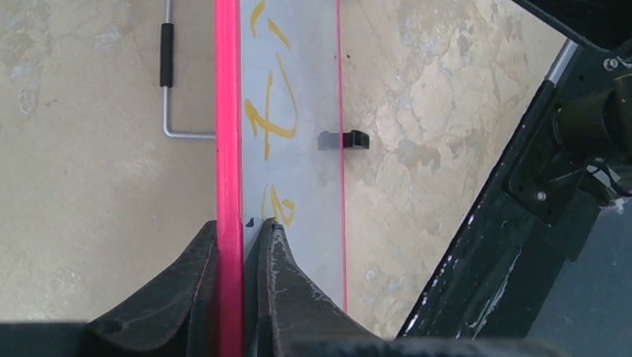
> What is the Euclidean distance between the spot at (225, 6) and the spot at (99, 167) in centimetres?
28.3 cm or so.
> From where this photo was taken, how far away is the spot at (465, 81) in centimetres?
Depth: 47.5 cm.
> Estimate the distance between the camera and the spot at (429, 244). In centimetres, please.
I'd estimate 45.7 cm.
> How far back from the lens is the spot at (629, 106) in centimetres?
About 40.3 cm.
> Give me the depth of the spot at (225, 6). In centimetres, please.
Roughly 11.6 cm from the viewpoint.
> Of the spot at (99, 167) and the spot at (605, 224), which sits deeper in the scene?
The spot at (605, 224) is further away.
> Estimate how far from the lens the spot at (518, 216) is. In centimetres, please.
I'd say 48.3 cm.
